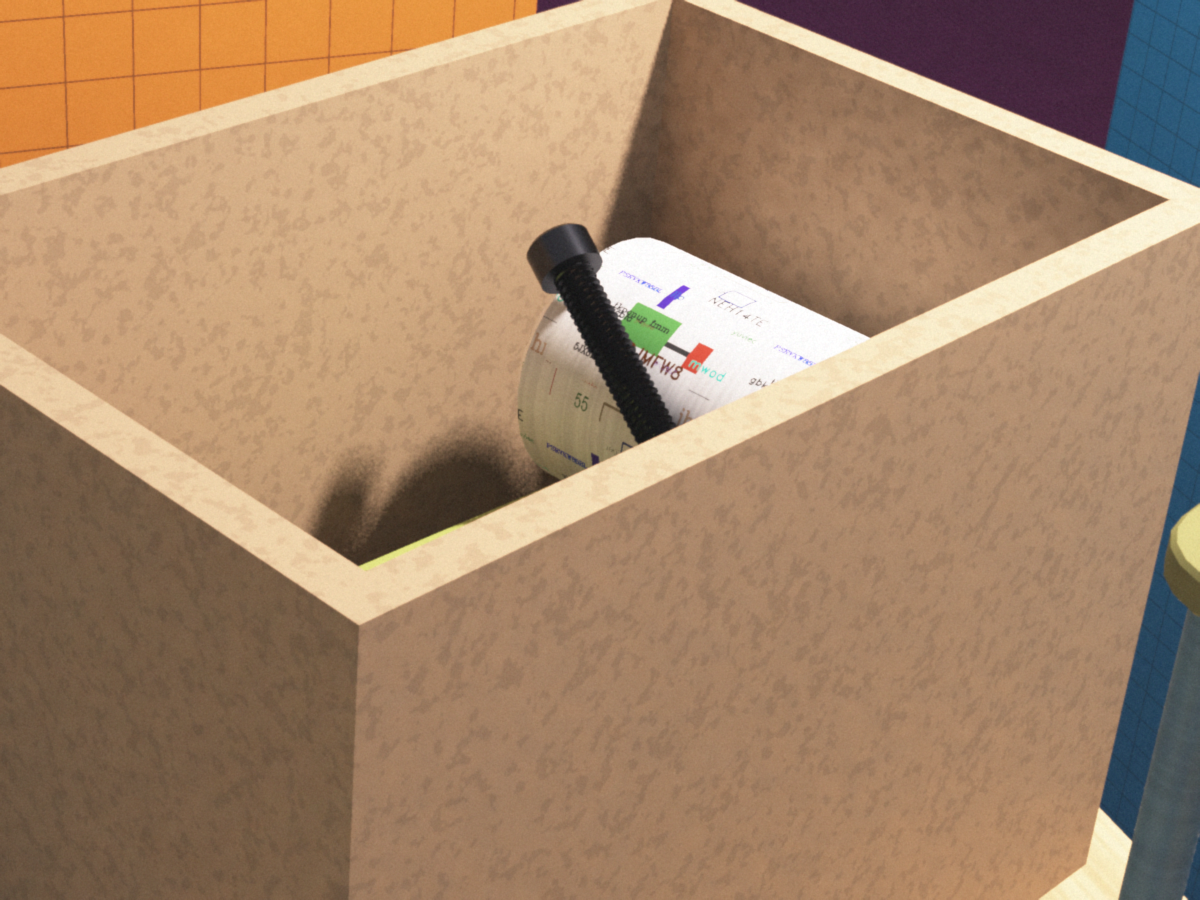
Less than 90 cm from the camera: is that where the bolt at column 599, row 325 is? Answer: Yes.
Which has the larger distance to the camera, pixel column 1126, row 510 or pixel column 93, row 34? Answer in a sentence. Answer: It's pixel column 93, row 34.
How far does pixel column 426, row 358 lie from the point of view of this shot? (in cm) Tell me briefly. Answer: Looks like 73.3 cm.
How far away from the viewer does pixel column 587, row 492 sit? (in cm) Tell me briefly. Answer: 50.0 cm from the camera.
